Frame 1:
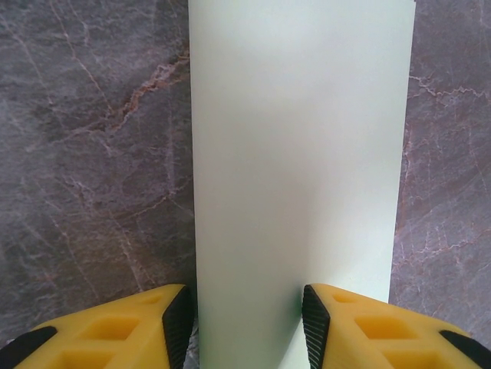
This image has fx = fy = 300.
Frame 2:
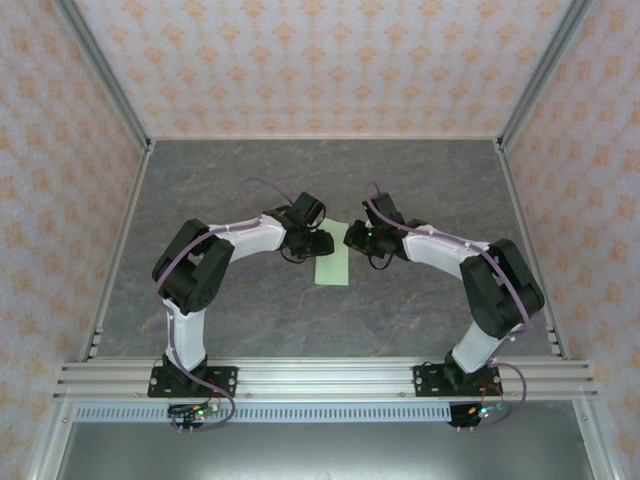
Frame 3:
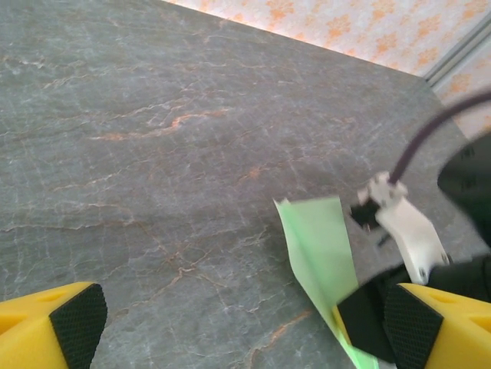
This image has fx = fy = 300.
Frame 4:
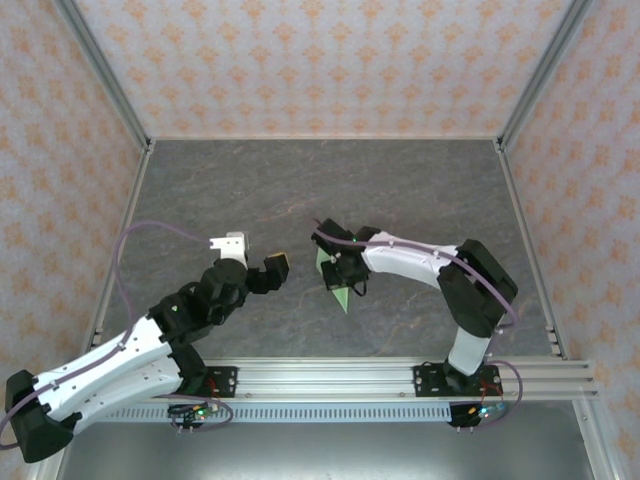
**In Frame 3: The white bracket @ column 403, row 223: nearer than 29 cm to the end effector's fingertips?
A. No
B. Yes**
B

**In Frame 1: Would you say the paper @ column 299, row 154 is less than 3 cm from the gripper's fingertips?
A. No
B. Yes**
A

